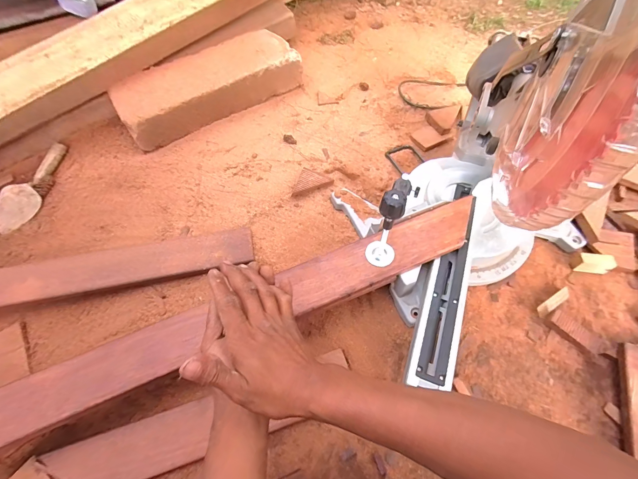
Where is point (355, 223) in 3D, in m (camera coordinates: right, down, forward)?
(0.082, -0.036, 0.683)

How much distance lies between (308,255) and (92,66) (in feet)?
2.277

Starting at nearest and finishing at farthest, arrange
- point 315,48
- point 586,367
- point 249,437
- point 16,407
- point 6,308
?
point 249,437 → point 16,407 → point 586,367 → point 6,308 → point 315,48

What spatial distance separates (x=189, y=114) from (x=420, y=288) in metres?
0.717

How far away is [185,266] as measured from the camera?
25.70 inches

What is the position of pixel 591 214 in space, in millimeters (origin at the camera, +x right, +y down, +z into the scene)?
(588, -53, 651)

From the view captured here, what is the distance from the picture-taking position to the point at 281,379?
291 mm

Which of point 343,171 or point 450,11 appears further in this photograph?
point 450,11

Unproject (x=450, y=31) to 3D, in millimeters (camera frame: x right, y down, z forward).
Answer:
(465, -734, 1080)

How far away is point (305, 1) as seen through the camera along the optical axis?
44.76 inches

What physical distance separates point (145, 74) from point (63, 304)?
1.999 ft

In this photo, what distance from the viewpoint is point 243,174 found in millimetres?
771

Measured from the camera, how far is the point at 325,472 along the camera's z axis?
1.606 ft

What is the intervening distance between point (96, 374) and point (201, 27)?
85.6cm

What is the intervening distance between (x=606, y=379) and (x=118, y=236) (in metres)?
1.037

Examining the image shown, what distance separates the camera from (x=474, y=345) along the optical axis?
562mm

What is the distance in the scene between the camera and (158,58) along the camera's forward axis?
82.6 cm

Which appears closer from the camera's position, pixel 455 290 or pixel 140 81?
pixel 455 290

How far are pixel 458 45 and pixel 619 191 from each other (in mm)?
680

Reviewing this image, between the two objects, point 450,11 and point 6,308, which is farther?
point 450,11

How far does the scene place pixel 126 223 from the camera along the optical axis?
74.9 cm

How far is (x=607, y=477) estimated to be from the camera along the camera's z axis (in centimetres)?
18.9

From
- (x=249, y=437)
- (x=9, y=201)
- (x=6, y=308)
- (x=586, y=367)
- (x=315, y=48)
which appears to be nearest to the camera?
(x=249, y=437)
